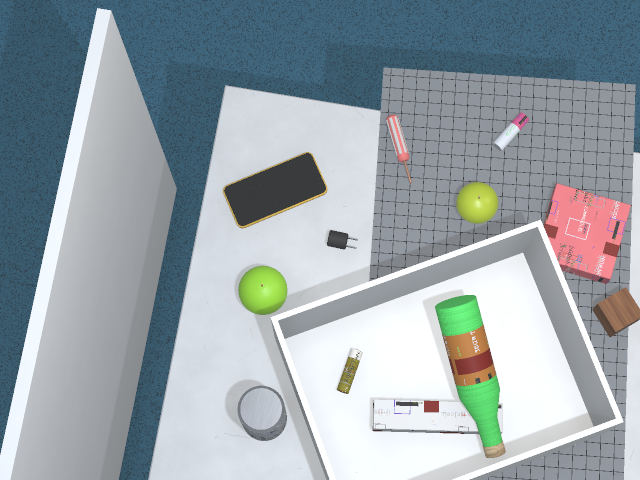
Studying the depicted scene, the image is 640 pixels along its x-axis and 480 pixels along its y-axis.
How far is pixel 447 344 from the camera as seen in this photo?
220.4cm

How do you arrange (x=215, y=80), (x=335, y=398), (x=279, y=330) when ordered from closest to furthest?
1. (x=279, y=330)
2. (x=335, y=398)
3. (x=215, y=80)

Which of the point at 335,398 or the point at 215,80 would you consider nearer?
the point at 335,398

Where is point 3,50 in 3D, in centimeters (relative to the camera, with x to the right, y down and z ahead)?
(-65.2, -39.0, 322.6)

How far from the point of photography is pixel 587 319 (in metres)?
2.323

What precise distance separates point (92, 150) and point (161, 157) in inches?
25.74

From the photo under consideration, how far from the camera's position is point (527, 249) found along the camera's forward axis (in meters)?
2.304

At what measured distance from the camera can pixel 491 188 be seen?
91.44 inches

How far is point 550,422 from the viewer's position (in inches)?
90.01

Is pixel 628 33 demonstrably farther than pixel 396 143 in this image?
Yes

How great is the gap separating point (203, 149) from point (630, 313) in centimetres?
117.0

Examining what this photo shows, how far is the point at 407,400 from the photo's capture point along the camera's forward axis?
2.258m

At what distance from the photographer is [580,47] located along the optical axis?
3.221 m

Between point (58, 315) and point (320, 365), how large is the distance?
392 mm

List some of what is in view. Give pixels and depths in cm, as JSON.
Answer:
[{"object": "battery", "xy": [510, 131], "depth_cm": 236.9}, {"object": "can", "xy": [262, 413], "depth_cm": 217.4}]

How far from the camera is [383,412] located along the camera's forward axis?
2254 mm

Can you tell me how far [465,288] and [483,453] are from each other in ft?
0.804

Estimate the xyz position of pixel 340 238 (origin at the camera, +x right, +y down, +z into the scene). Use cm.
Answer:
(3.0, -0.2, 232.8)
